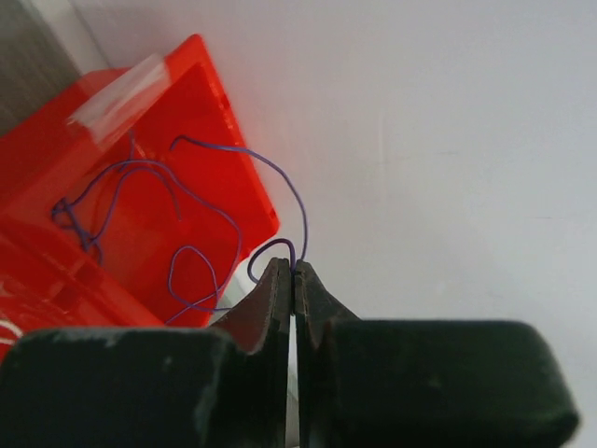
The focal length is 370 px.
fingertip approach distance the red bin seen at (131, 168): 9.7 cm.
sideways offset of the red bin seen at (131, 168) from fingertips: 10.4 cm to the left.
